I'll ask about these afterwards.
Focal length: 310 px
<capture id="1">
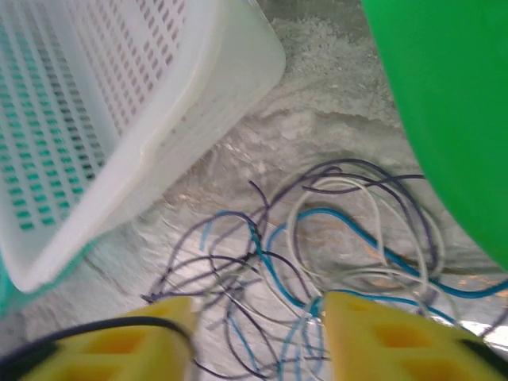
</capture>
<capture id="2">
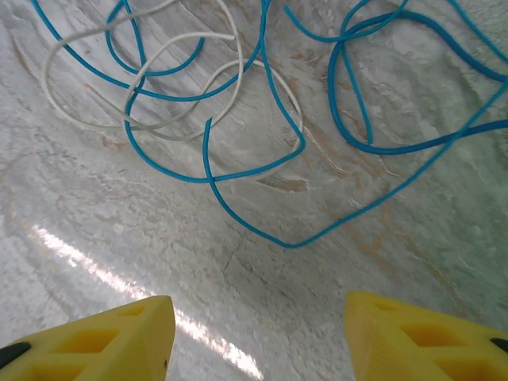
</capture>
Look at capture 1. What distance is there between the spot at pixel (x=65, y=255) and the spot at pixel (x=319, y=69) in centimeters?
Straight-line distance, the spot at pixel (x=65, y=255) to the spot at pixel (x=319, y=69): 16.9cm.
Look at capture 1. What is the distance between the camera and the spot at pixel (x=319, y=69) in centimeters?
Along the camera's viewing axis, the spot at pixel (x=319, y=69) is 17.2cm out.
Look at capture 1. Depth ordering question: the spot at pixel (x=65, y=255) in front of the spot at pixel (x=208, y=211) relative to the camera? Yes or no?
Yes.
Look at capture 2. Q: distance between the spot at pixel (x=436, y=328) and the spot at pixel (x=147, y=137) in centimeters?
The segment joining the spot at pixel (x=436, y=328) and the spot at pixel (x=147, y=137) has a length of 13.1cm.
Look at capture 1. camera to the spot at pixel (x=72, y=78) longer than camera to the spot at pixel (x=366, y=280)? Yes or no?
Yes.
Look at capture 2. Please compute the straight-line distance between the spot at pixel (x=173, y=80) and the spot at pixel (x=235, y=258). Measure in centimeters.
Measured in 3D, the distance from the spot at pixel (x=173, y=80) to the spot at pixel (x=235, y=258) is 8.8cm.
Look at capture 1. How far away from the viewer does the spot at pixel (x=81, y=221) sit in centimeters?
Seen from the camera, the spot at pixel (x=81, y=221) lies at a depth of 13.8cm.
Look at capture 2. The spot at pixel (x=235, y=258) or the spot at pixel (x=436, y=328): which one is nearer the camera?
From the camera's viewpoint, the closer of the spot at pixel (x=235, y=258) and the spot at pixel (x=436, y=328) is the spot at pixel (x=436, y=328).
